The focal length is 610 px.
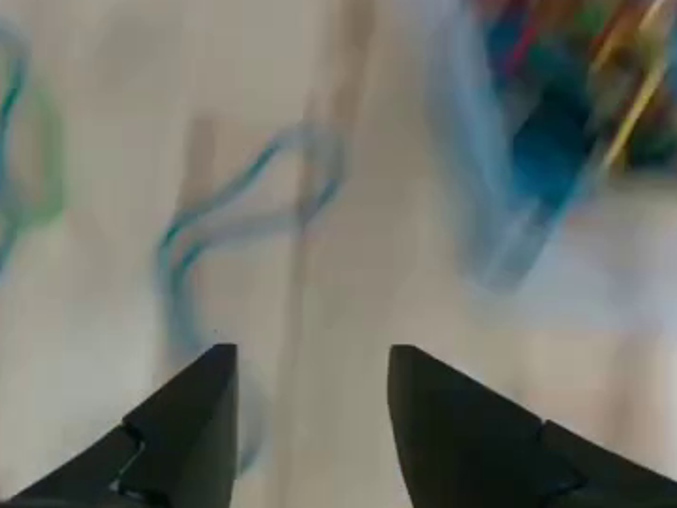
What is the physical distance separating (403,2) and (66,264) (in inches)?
6.51

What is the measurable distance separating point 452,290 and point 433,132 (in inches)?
2.41

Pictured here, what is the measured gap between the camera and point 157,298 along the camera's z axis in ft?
0.68

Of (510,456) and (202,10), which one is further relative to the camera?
(202,10)

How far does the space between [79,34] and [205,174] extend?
0.07 meters

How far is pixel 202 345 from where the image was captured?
20.8 cm

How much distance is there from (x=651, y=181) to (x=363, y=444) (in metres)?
0.15

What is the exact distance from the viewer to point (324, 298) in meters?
0.22

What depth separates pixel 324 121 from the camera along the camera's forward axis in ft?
0.77

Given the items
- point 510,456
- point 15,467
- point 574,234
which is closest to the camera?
point 510,456

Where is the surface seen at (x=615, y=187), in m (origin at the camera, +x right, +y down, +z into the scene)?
(0.106, -0.026, 0.251)

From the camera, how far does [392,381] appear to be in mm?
109

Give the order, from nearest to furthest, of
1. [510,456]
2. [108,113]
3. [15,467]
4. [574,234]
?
[510,456], [15,467], [108,113], [574,234]

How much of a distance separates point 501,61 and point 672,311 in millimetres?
114

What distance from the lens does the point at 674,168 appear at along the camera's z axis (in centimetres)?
22.4

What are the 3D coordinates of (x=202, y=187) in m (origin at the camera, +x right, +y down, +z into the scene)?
(-0.050, -0.024, 0.220)

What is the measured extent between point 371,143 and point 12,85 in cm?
13.5

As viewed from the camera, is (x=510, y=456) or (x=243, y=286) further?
(x=243, y=286)

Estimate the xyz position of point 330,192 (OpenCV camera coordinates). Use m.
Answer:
(-0.004, -0.022, 0.229)

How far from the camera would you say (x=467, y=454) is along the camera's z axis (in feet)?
0.26

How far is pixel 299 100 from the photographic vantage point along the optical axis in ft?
0.77

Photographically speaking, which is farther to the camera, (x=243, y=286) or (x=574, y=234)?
(x=574, y=234)

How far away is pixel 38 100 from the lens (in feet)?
0.71
